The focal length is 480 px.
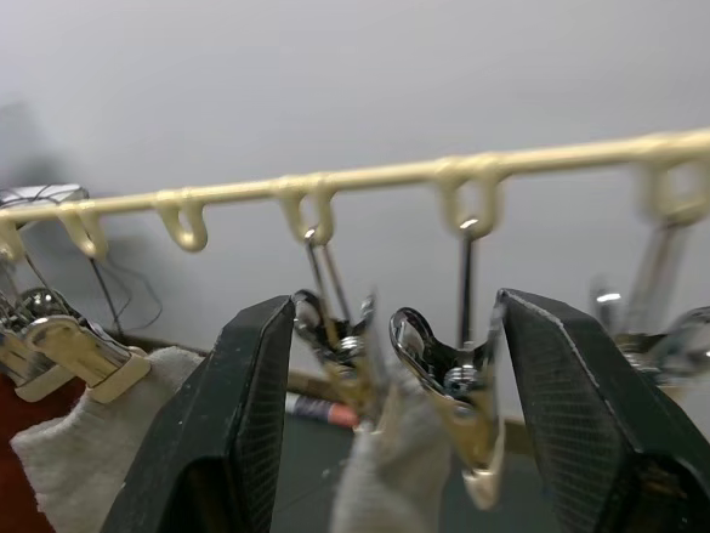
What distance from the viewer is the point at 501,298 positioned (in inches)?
4.26

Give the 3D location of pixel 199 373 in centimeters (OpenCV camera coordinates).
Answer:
(-2.4, 1.6, 7.3)

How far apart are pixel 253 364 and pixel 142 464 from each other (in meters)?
0.02

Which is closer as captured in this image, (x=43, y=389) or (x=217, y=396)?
(x=217, y=396)

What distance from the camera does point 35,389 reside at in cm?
16.6

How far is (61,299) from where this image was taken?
5.83 inches

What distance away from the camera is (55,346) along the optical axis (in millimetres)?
142

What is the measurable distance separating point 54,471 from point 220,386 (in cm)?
11.8

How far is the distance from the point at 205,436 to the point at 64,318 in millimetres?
106

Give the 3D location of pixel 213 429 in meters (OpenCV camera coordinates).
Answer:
(-0.019, 0.021, 0.063)

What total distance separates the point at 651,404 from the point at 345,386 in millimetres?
120

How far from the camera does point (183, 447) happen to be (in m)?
0.06

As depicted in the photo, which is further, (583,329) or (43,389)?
(43,389)

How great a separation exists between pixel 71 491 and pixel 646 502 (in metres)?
0.16

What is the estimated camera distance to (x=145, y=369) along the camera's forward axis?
152mm

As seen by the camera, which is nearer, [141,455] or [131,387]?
[141,455]

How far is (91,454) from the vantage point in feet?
0.48

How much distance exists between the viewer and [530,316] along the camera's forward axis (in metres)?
0.09

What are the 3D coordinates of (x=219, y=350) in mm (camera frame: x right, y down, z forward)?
(-22, 14, 77)

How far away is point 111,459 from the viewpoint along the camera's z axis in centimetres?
14.8

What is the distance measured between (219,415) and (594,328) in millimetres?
60
